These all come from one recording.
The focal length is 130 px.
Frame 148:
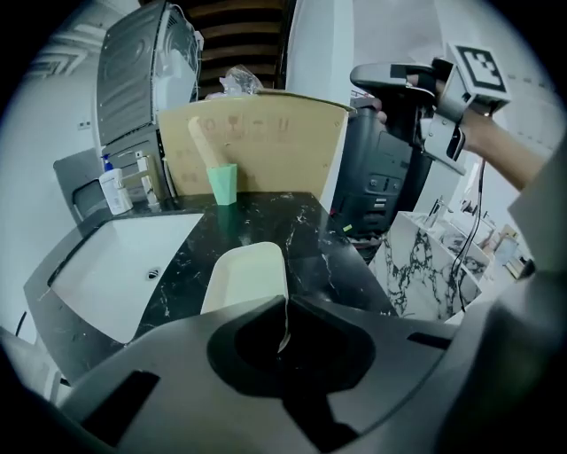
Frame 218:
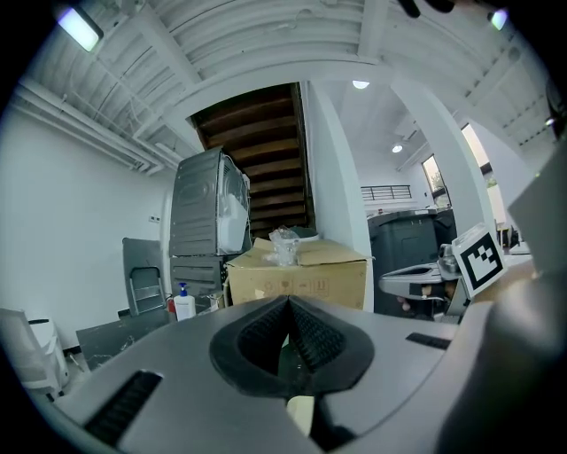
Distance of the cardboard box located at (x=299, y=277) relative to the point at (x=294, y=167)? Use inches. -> 63 inches.
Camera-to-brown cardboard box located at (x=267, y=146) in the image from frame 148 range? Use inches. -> 12 inches.
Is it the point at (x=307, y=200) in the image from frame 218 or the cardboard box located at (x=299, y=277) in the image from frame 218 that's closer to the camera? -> The cardboard box located at (x=299, y=277) in the image from frame 218.
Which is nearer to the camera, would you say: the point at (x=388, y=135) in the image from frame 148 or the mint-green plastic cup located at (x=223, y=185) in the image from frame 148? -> The mint-green plastic cup located at (x=223, y=185) in the image from frame 148.
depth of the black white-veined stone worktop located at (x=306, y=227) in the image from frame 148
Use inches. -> 10 inches.
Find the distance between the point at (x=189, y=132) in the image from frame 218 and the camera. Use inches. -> 50 inches.
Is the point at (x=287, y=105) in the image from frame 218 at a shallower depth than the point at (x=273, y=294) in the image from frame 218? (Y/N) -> N.
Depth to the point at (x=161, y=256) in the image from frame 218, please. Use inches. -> 72 inches.
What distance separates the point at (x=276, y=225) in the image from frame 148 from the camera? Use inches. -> 10 inches.
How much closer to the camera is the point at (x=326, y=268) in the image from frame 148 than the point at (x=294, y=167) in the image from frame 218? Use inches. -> 59 inches.
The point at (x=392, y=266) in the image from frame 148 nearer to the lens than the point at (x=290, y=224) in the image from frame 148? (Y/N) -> N.
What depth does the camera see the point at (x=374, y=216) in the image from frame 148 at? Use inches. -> 34 inches.
